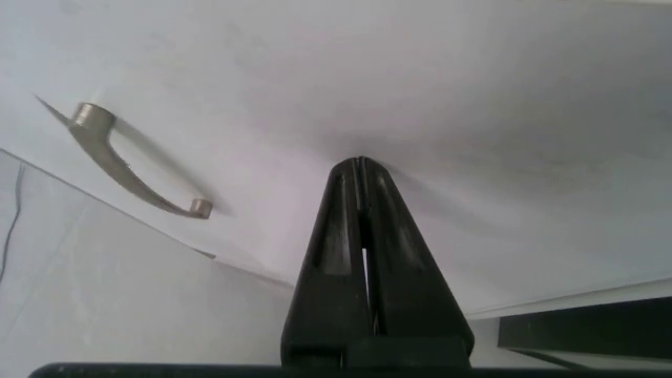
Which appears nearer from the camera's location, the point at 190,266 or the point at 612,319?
the point at 612,319

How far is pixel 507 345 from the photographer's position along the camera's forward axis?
72.3 cm

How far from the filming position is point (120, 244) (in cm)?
99.5

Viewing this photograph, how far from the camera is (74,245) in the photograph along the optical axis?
1.013 meters

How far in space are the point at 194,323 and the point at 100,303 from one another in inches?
11.14

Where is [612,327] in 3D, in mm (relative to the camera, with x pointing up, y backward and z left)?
(-159, -384, -318)

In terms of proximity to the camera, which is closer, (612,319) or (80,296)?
(612,319)

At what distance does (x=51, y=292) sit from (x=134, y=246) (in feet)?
0.830

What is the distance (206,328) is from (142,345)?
173 millimetres

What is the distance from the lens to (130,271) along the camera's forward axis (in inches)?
37.64

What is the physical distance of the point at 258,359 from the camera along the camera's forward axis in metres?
0.822

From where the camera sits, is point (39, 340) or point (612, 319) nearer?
point (612, 319)

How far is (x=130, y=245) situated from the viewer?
98.9 centimetres

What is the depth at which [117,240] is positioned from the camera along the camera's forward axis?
100.1 centimetres

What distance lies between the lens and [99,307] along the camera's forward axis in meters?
0.925

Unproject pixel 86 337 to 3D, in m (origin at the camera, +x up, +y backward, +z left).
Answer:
(-0.398, -0.900, 0.647)

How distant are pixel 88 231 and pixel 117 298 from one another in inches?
9.56

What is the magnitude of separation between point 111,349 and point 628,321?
1.062 meters

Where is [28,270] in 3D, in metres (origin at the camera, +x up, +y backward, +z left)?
(-0.244, -0.994, 0.882)

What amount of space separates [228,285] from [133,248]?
0.323 metres

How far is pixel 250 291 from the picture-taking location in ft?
2.884
